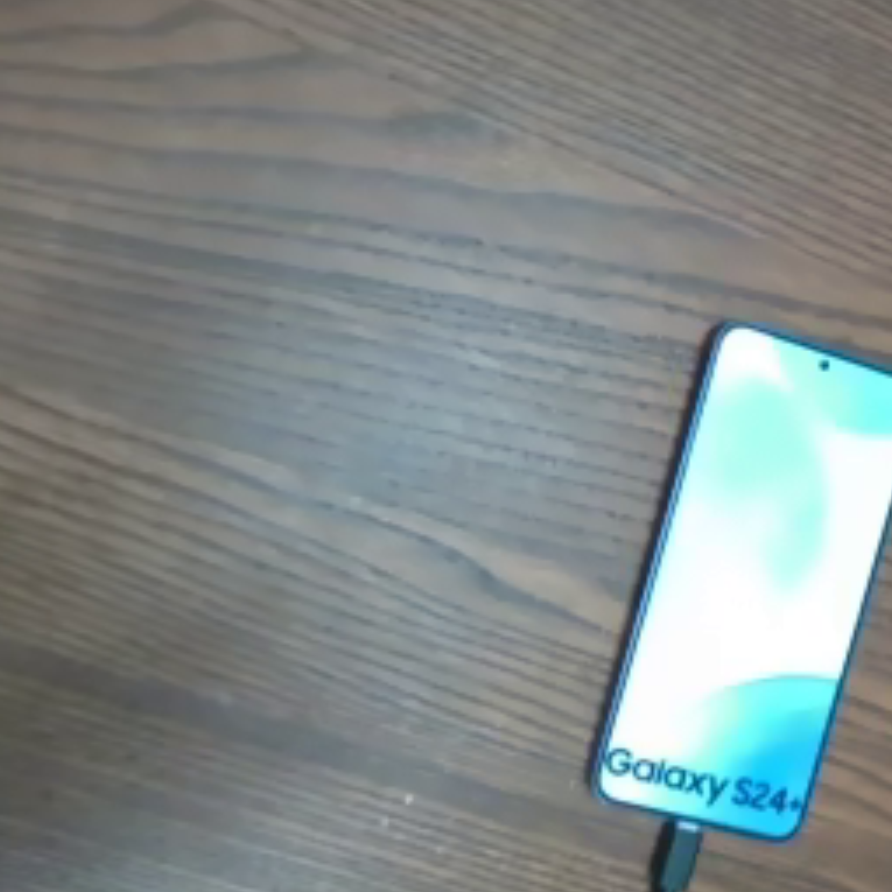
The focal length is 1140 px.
Roughly how long would you say the phone is (metres)? Number only.
0.157

